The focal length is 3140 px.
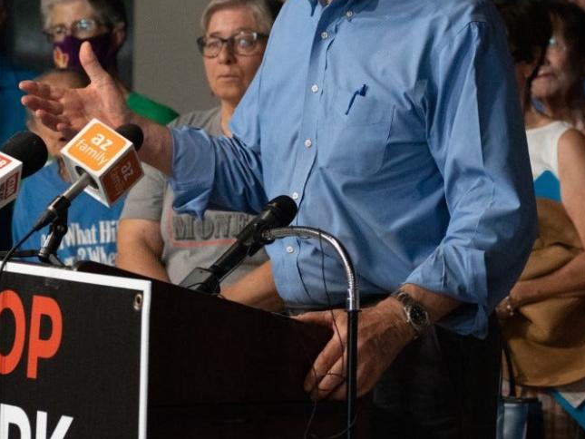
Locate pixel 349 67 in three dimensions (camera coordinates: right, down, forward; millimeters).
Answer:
(86, -229, 4729)

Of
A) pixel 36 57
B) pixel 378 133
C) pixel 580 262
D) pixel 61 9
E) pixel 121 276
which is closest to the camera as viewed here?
pixel 121 276

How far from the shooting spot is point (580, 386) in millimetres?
7484

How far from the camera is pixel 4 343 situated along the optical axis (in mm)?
4163

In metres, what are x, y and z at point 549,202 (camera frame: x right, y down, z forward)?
(0.61, -0.04, 7.46)

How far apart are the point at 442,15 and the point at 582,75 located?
11.5ft

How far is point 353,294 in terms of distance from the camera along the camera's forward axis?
3946mm

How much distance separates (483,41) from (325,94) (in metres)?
0.31

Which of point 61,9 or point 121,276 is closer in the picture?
point 121,276

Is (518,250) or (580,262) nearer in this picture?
(518,250)

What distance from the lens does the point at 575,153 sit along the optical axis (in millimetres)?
7448

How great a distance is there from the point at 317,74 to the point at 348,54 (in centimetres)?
8

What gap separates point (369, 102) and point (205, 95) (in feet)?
22.5

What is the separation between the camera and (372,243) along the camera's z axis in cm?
461

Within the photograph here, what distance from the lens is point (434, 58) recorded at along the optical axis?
181 inches

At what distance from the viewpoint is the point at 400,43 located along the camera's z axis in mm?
4659

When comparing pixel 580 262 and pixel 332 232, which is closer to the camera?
pixel 332 232

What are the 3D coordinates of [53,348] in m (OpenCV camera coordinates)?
(-0.31, 0.17, 4.04)

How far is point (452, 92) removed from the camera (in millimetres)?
4555

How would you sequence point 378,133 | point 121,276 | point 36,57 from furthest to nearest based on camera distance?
1. point 36,57
2. point 378,133
3. point 121,276

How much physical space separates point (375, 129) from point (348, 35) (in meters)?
0.23

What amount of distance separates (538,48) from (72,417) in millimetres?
3748

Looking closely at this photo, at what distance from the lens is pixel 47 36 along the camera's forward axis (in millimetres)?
9095
